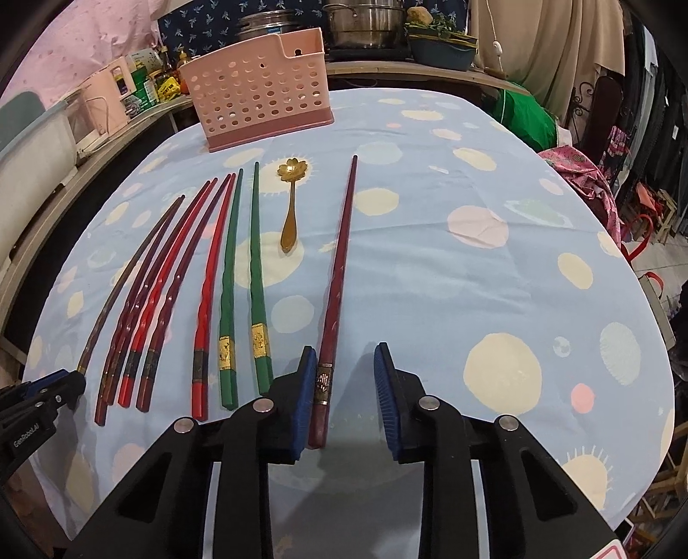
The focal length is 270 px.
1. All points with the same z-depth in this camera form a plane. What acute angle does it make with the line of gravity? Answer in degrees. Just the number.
53
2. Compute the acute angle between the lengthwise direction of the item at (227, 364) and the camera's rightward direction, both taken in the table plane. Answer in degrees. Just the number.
80
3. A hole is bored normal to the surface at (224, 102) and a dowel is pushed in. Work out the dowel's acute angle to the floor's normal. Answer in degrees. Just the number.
89
